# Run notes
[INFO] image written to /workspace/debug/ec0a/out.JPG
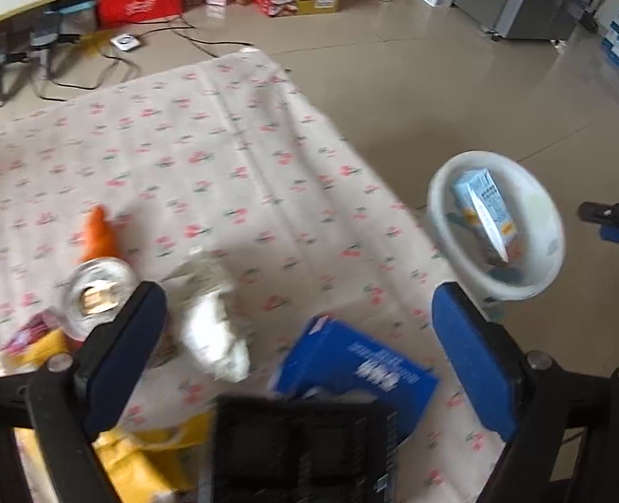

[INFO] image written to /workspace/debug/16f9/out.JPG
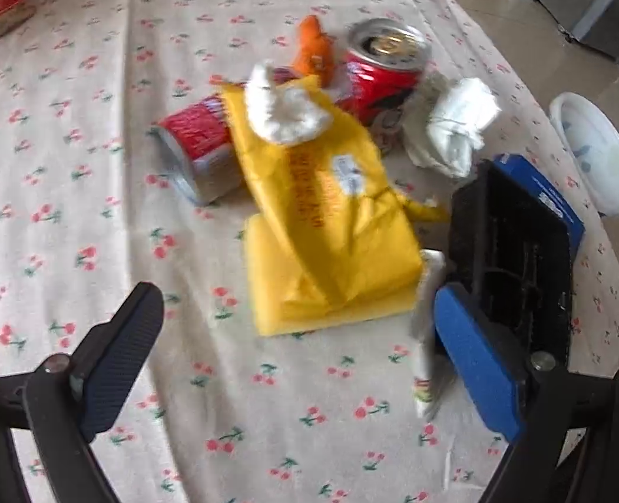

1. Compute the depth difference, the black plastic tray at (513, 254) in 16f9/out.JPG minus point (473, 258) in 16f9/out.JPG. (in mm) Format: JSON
{"result_mm": 35}
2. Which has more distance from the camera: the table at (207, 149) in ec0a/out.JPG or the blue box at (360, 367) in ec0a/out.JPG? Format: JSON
{"result": "table"}
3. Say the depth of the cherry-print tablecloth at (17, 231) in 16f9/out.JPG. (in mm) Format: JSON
{"result_mm": 161}
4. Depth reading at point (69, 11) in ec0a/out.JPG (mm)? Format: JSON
{"result_mm": 706}
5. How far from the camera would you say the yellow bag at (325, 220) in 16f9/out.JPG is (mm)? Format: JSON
{"result_mm": 162}
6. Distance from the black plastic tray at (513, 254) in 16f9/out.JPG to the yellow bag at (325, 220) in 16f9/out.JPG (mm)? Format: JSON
{"result_mm": 124}
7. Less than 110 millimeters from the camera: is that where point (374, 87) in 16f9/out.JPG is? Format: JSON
{"result": false}
